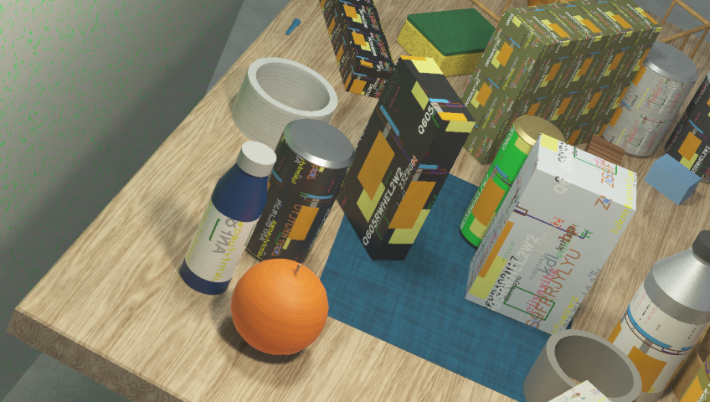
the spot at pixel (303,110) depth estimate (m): 1.8
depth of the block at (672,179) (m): 2.0
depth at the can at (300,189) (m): 1.6
